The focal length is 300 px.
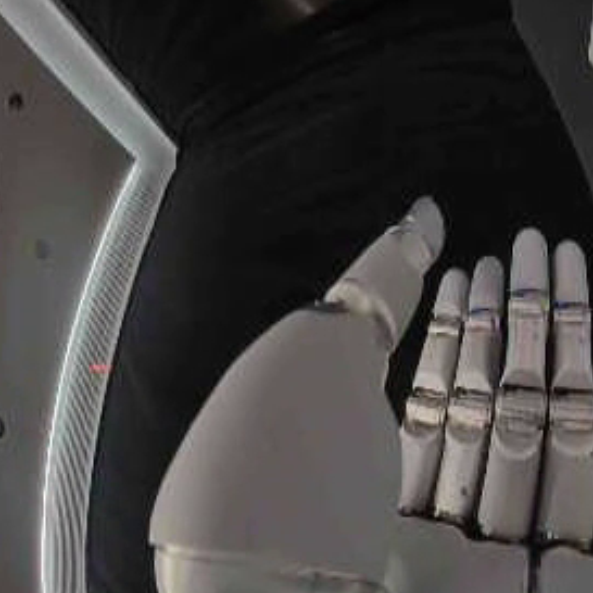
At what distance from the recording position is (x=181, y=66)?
1.344 m

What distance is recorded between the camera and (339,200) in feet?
2.742

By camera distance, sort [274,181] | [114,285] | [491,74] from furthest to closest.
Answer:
[114,285] → [274,181] → [491,74]

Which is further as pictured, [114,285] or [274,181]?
[114,285]

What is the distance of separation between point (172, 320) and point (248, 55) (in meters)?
0.975

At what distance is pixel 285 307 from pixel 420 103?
64.0cm

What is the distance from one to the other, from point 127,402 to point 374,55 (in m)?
1.565

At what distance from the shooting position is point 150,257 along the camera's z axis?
4.984 ft

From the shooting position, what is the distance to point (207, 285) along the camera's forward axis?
1093mm

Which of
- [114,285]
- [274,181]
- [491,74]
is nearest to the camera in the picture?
[491,74]

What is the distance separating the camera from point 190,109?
1.558 meters

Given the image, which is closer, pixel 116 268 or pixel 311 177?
pixel 311 177

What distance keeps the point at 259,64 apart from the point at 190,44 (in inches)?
14.30

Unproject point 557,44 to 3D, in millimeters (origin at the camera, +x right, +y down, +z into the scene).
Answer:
(330, -304, 250)

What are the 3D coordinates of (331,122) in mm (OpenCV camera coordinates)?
(103, -495, 991)

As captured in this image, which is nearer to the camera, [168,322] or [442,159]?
[442,159]

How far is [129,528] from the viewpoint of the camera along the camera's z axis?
39.67 inches

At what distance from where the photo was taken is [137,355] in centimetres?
129.4

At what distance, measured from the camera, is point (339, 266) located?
0.755m

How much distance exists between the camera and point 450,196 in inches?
24.98

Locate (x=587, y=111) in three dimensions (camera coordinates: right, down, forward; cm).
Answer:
(32.9, -20.0, 21.6)

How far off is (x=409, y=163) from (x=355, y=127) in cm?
26.1

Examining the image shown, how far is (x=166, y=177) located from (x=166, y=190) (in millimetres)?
73
